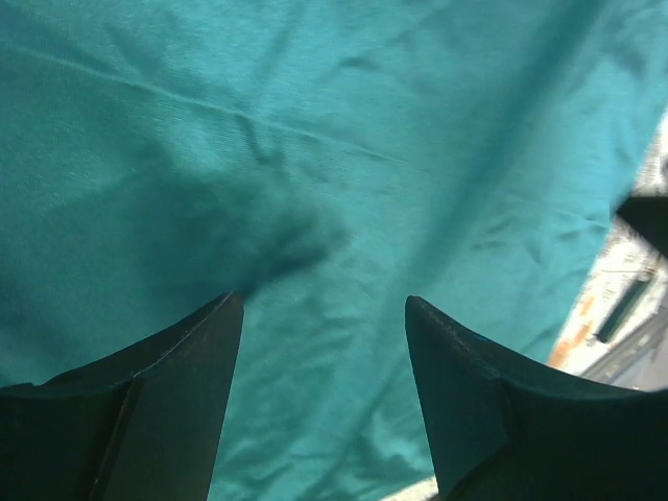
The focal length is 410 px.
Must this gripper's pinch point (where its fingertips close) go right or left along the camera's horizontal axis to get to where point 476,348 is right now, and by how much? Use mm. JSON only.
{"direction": "right", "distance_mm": 36}

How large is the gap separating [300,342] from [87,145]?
115 millimetres

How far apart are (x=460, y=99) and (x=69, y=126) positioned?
0.493 feet

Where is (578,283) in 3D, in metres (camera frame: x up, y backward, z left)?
(-0.024, -0.332, -0.207)

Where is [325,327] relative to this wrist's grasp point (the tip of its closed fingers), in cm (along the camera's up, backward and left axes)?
(-1.6, -4.0, -0.1)

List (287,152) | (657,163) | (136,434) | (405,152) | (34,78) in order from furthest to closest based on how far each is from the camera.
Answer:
(657,163), (405,152), (287,152), (34,78), (136,434)

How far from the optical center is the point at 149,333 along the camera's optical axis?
14.3 cm

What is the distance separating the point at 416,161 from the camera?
0.180 metres

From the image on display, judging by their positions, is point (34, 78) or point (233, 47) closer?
point (34, 78)

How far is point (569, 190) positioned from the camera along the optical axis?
263 mm

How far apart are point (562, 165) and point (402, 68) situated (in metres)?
0.146

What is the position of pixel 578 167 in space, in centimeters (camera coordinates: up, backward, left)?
(5.5, -25.9, -16.1)

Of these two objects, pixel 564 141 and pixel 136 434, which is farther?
pixel 564 141

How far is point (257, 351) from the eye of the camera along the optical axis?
17.3 centimetres

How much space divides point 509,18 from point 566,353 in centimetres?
32.1

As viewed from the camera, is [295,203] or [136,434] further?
[295,203]

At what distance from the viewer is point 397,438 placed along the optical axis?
0.882ft

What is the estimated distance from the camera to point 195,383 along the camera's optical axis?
101mm

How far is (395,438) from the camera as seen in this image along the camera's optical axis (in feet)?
0.879

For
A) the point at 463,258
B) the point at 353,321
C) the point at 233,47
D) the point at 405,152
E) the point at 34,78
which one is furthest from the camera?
the point at 463,258

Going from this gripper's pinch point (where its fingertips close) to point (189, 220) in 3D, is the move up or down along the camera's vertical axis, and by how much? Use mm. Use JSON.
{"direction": "up", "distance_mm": 29}

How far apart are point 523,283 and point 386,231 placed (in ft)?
0.474

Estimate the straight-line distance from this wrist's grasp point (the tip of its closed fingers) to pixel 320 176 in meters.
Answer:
0.048

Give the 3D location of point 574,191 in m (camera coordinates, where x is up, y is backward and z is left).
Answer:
(0.041, -0.268, -0.164)

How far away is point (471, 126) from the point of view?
0.623 feet

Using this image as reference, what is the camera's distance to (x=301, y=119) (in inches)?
5.59

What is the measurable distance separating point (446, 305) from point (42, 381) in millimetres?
194
